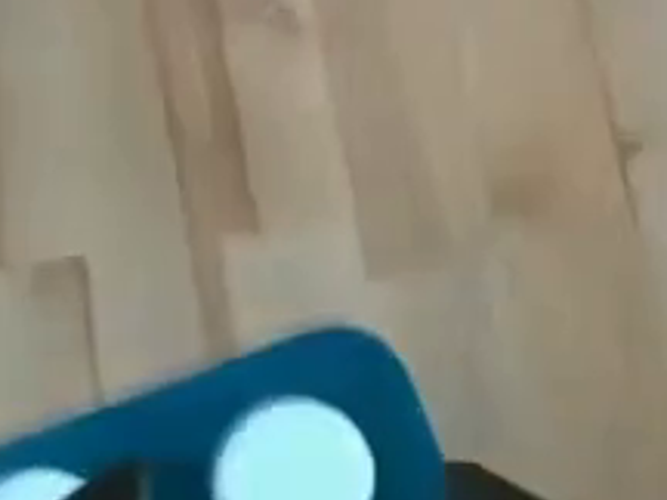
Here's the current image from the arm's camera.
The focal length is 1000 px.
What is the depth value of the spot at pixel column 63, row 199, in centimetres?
roughly 30.5 cm
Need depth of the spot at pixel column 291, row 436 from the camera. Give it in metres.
roughly 0.219 m
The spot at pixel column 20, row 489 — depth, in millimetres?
roughly 210 mm
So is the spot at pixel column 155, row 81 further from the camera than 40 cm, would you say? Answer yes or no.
no
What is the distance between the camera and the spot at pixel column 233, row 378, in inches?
roughly 9.0 in
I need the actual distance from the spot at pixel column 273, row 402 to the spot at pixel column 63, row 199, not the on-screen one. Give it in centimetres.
roughly 11.9 cm
